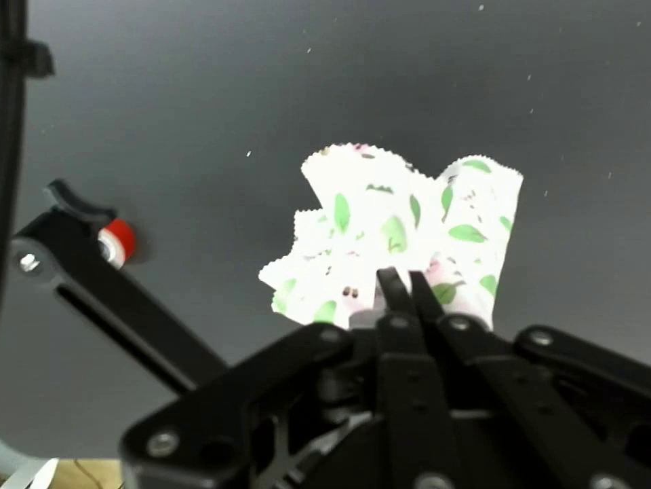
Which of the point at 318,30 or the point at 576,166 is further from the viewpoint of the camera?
the point at 576,166

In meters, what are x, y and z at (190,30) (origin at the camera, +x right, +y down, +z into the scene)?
(-0.102, -0.162, 0.375)

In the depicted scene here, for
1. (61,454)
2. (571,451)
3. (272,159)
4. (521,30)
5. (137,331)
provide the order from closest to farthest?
(571,451)
(137,331)
(521,30)
(272,159)
(61,454)

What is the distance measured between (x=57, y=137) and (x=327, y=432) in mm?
423

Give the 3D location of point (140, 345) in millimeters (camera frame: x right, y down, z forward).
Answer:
(-87, 48, 232)

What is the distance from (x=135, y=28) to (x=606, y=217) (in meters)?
0.401

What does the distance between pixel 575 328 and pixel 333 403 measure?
419mm

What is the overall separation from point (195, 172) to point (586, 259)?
347 millimetres

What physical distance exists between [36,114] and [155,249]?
158 mm

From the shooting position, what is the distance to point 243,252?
0.477 meters

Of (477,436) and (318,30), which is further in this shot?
(318,30)

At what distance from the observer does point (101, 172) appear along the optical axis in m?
0.452

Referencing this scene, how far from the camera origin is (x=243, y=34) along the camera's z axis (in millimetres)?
371

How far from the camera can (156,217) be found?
47.1 centimetres

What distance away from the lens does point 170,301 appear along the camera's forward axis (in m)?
0.526

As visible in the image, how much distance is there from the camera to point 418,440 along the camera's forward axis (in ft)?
0.258

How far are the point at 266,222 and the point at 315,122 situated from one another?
0.348ft

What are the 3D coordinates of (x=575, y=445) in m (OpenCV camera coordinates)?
(0.039, 0.031, 0.078)

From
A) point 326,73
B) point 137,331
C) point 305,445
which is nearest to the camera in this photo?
point 305,445

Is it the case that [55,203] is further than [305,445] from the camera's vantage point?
Yes

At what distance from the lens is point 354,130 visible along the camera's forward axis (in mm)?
399

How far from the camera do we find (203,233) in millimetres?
473

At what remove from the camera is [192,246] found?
48.3cm
